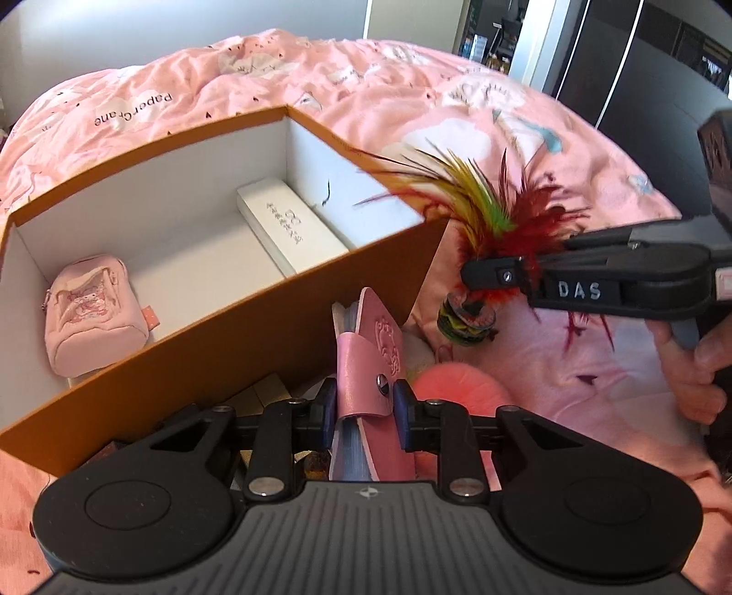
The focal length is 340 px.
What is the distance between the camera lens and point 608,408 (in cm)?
16.7

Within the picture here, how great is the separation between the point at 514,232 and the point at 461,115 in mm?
249

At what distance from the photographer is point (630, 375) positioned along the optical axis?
0.173 meters

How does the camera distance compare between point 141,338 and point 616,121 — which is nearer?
point 141,338

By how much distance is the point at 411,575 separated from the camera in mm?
39

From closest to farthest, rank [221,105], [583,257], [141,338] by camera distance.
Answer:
1. [583,257]
2. [141,338]
3. [221,105]

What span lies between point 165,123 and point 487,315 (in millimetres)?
593

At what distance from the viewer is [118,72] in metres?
0.721

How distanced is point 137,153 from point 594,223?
0.418m

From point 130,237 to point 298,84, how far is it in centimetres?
55.2

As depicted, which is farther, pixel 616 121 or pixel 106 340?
pixel 616 121

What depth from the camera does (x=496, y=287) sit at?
18.6cm

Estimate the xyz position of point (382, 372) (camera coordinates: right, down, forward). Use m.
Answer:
(0.007, 0.031, 0.157)

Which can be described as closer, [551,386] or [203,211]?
[551,386]

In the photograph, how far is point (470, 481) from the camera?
0.197ft

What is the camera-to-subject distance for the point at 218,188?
12.43 inches

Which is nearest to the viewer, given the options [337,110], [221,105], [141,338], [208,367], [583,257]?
[583,257]

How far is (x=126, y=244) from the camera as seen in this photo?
278 mm

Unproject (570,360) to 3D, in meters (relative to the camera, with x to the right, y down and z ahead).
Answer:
(0.136, 0.037, 0.198)

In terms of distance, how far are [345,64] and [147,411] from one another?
0.901 metres

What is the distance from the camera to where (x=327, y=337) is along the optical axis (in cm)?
21.8

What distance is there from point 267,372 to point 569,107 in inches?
86.00

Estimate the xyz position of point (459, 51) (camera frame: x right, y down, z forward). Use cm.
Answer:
(71.1, -196.8, 203.9)
